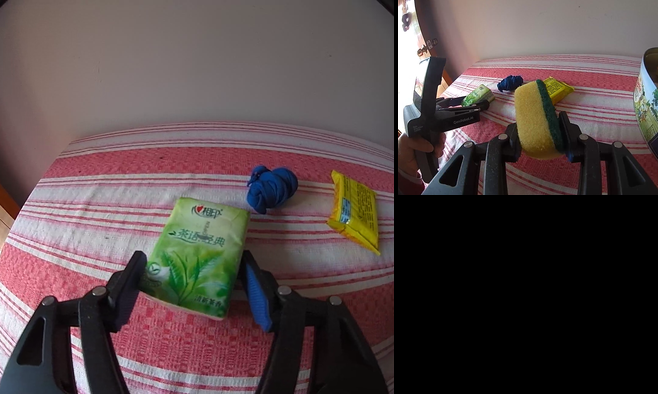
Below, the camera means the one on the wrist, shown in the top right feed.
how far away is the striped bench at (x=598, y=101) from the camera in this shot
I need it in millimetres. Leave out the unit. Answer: 172
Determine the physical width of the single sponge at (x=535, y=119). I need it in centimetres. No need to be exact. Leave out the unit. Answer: 3
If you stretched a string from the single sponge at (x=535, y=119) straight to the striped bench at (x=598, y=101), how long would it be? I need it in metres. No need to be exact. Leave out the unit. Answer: 0.13
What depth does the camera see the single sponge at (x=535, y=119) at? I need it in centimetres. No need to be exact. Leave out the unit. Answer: 8
